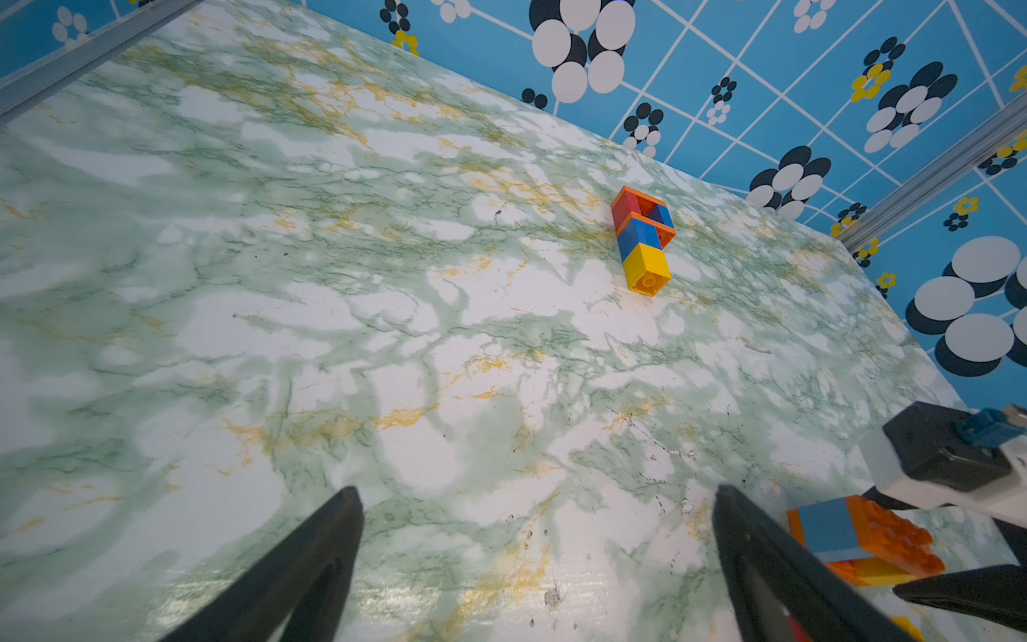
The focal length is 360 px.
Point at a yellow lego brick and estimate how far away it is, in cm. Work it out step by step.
Location: (647, 270)
Edge pixels: (640, 243), (653, 295)
Span in the image = √((653 - 640)² + (295 - 243)²) = 54 px
Physical span ≈ 5.5 cm
Distance = focal length · physical span / span in the image = 360 · 5.5 / 54 = 36.7 cm
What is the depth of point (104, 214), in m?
0.217
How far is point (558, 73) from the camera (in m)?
0.560
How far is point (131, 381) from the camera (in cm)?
18.0
